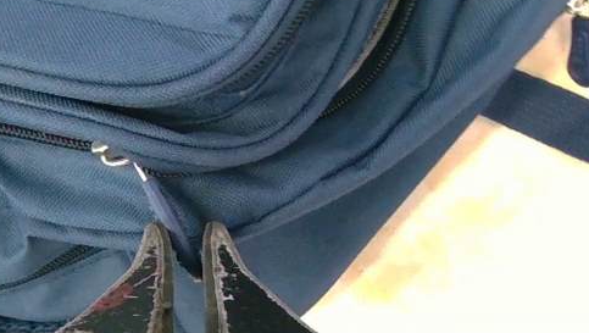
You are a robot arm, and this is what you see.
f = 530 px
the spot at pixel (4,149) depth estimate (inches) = 5.8
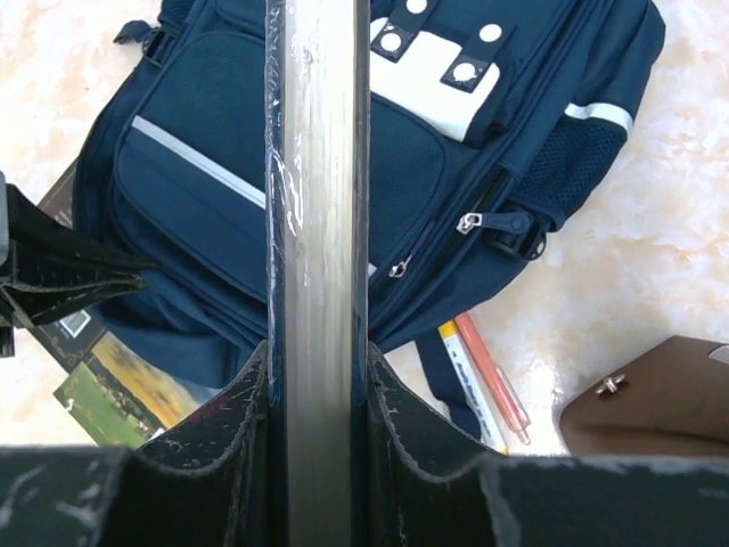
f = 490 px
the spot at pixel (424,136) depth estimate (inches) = 12.8
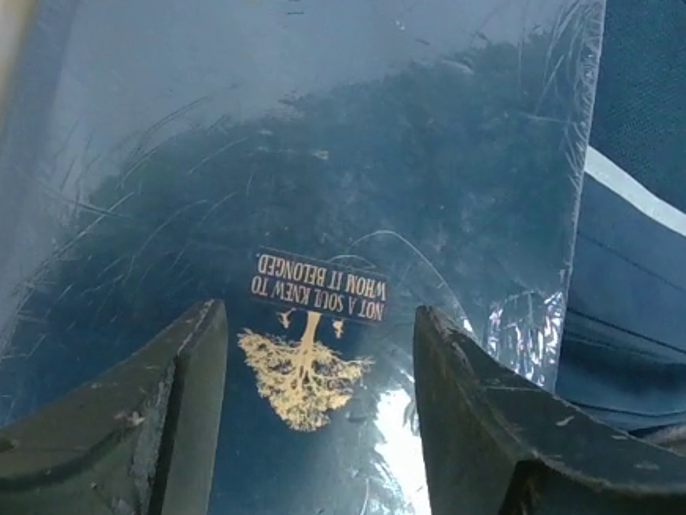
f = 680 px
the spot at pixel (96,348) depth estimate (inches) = 5.6
